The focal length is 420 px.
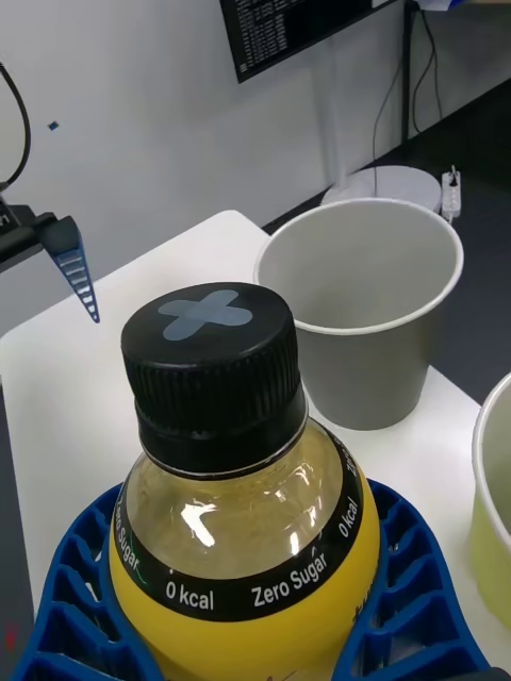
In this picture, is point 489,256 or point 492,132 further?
point 492,132

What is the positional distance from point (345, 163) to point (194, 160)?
0.891 m

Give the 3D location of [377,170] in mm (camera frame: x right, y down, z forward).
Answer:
(669, -919, 2205)

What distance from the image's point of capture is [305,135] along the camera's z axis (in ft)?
6.515

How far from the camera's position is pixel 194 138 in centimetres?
170.9

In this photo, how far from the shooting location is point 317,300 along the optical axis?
1.894 feet

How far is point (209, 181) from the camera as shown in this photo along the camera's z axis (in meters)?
1.858

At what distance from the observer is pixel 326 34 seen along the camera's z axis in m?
1.404

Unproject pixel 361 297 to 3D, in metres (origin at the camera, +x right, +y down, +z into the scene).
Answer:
(0.154, -0.065, 0.586)

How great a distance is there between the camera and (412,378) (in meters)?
0.461

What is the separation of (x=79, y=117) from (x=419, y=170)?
5.244 ft

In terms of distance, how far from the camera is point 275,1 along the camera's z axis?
4.127ft

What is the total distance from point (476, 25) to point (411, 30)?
48.2 cm

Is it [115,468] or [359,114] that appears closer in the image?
[115,468]

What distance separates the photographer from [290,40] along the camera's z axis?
135.1 cm

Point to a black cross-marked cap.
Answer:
(213, 362)

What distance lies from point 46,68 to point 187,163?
591mm

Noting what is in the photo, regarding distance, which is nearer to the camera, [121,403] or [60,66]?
[121,403]
